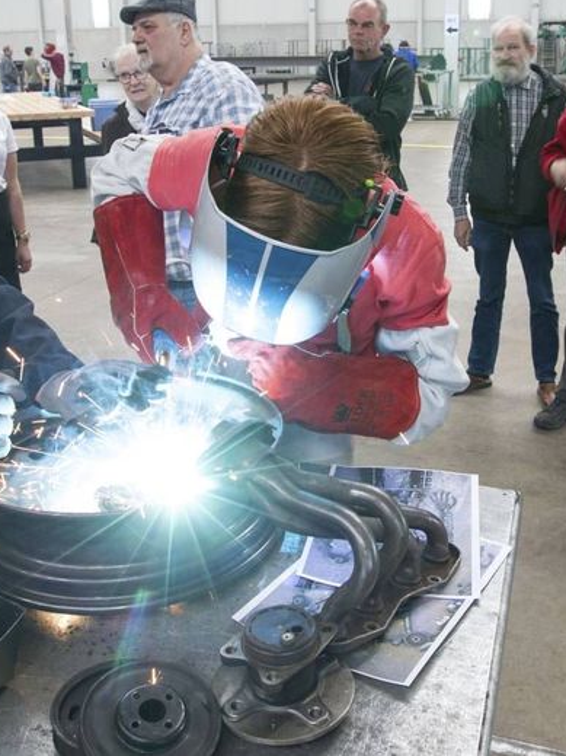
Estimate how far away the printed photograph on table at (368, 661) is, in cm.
107.9
